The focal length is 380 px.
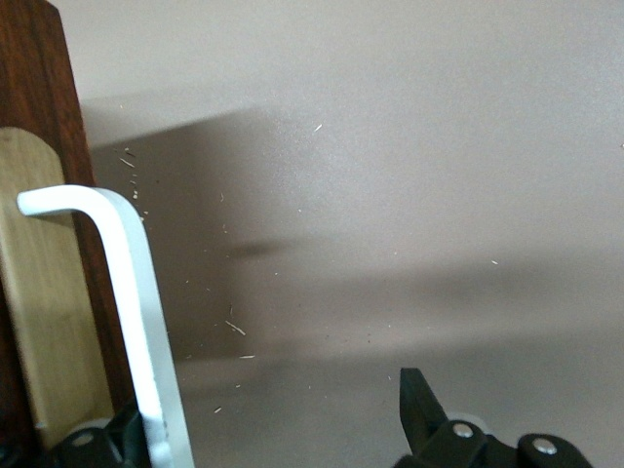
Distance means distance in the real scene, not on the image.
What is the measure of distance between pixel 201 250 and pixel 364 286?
0.118 m

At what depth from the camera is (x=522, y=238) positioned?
0.785 feet

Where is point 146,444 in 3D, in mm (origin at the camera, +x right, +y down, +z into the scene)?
(-55, 67, 122)

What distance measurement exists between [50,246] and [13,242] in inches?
0.45

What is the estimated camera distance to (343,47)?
0.800 ft

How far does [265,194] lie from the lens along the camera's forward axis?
0.856 ft

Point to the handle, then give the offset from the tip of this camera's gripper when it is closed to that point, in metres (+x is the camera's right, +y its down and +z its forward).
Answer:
(136, 312), offset (-0.043, -0.040, -0.051)

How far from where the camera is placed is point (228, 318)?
10.77 inches

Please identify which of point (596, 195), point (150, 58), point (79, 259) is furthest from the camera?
point (150, 58)

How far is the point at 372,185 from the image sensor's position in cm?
25.0

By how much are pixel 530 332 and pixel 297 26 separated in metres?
0.252

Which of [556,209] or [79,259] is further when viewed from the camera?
[556,209]

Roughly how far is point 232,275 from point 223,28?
169 mm

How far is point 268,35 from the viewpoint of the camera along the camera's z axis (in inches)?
9.86

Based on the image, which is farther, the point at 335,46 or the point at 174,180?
the point at 174,180

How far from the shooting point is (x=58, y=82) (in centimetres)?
14.9

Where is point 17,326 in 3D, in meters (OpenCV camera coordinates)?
(-0.091, 0.027, 0.114)

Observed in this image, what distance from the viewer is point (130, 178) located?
0.900ft
